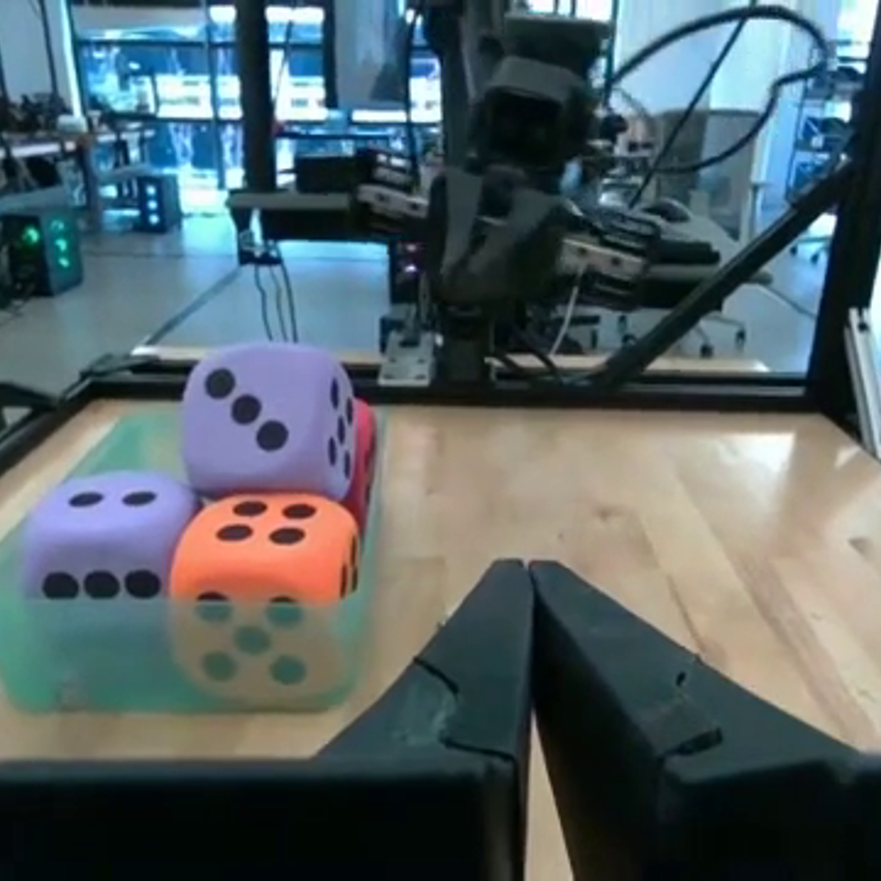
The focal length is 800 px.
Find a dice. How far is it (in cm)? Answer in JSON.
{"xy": [267, 407], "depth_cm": 41.1}
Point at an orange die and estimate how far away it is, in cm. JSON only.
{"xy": [267, 546], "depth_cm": 36.2}
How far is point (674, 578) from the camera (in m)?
0.496
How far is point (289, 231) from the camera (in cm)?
115.4
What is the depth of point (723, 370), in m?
0.835
